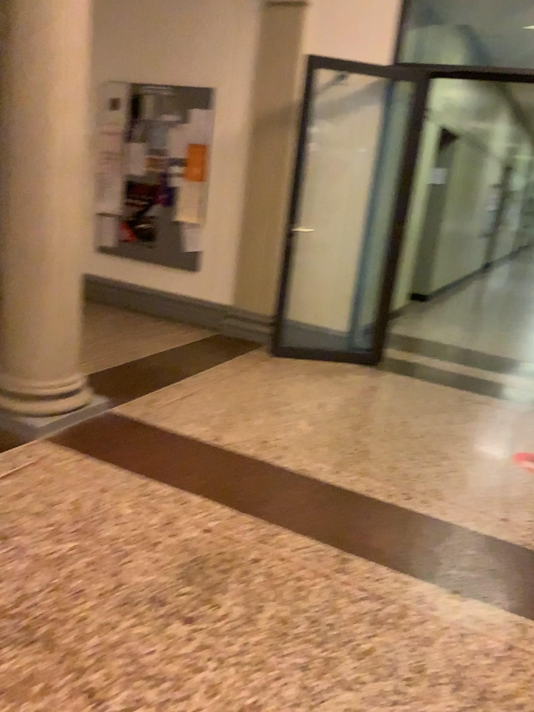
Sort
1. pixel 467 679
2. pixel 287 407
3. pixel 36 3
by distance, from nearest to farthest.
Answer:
pixel 467 679 < pixel 36 3 < pixel 287 407

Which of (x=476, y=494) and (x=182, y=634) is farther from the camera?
(x=476, y=494)

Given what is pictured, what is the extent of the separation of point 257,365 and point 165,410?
1.22m

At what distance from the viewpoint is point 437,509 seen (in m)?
3.01

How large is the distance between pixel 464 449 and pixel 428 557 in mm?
1296

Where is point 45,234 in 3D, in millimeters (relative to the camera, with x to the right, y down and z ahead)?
(-1082, -596, 3113)

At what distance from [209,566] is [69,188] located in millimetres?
1923

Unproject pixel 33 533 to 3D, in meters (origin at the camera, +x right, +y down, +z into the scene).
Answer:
(-0.88, 0.66, 2.42)

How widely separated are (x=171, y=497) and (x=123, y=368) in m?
1.78

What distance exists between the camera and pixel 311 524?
2742mm

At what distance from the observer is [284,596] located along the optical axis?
7.37ft

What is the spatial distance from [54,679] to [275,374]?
3.08 metres

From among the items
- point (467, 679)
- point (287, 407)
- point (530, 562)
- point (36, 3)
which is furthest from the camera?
point (287, 407)

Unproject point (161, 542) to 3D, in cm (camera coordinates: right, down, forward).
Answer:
(-40, 72, 248)

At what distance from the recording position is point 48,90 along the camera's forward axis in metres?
2.97

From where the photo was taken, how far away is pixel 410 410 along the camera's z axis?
4299 millimetres

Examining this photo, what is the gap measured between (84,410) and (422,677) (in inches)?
90.3

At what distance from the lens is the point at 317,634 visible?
2.07m

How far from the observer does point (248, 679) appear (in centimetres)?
185

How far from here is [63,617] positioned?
6.59 feet

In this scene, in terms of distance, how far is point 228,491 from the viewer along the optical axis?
116 inches

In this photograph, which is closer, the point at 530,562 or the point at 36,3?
the point at 530,562
